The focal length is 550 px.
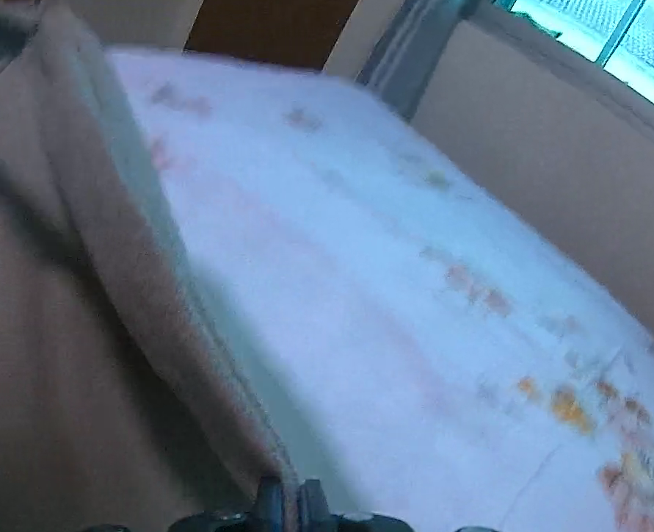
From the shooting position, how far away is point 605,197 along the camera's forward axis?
5.020ft

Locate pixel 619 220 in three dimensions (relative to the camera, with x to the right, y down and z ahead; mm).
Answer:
(890, -174, 1512)

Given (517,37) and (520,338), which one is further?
(517,37)

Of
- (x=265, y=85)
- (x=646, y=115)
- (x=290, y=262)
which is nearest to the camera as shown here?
(x=290, y=262)

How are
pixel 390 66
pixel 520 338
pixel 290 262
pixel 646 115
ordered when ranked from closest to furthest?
pixel 290 262, pixel 520 338, pixel 646 115, pixel 390 66

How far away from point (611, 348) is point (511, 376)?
1.131ft

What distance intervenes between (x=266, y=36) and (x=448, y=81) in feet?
2.803

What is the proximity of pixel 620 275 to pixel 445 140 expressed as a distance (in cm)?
72.9

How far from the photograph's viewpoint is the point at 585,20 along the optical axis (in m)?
1.576

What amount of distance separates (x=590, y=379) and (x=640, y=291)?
1.031m

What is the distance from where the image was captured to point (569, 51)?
155.4 centimetres

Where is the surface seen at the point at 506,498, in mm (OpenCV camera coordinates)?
(150, 184, 401)

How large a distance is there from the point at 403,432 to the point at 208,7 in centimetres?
249.7

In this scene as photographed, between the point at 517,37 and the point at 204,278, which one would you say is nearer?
the point at 204,278

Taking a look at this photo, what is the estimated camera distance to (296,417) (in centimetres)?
37.4

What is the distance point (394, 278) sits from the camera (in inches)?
24.22

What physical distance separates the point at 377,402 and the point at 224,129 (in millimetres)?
503

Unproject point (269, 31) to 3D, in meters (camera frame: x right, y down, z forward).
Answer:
(-0.229, -1.014, 2.199)

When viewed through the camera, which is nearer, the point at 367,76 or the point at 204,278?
the point at 204,278

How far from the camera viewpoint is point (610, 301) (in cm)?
99.5

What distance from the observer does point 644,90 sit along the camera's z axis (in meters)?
1.495

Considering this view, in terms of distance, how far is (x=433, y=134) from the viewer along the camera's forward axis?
1.851m

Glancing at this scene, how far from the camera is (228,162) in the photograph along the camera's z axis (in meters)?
0.684
